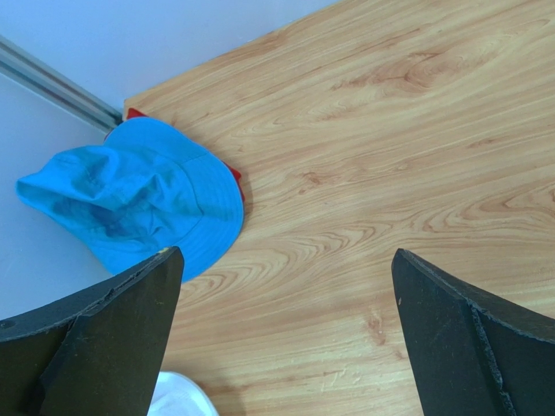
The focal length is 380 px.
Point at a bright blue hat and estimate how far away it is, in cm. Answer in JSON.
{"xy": [139, 195], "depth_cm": 41.3}
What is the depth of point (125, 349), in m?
0.098
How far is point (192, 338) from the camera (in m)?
0.446
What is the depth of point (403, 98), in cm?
42.7
